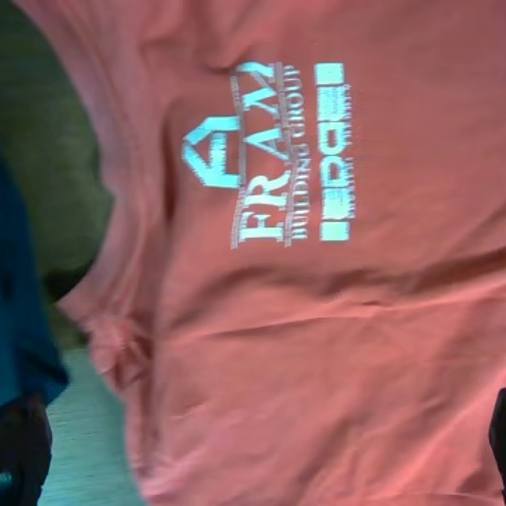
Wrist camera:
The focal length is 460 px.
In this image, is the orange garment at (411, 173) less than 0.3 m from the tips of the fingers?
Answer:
yes
